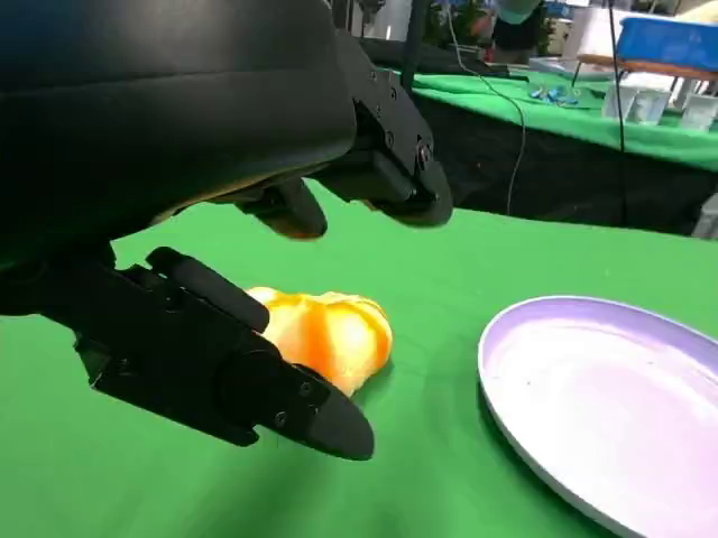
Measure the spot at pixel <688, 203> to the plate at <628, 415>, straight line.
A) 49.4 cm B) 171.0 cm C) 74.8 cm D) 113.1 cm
C)
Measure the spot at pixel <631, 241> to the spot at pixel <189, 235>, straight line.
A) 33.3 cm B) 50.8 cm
B)
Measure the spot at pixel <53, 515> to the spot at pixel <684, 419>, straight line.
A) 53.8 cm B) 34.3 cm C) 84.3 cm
B)
